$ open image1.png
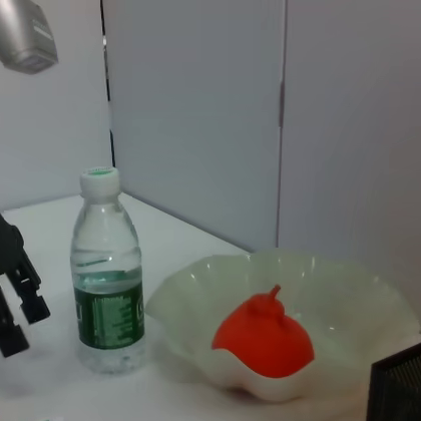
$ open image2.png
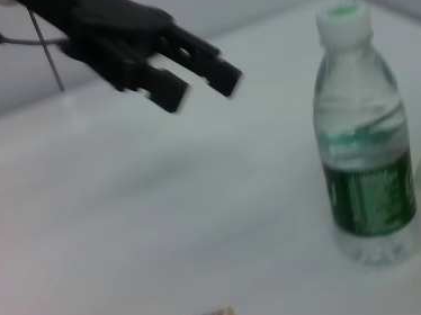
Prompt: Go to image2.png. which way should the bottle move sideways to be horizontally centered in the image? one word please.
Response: left

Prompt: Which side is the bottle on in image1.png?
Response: left

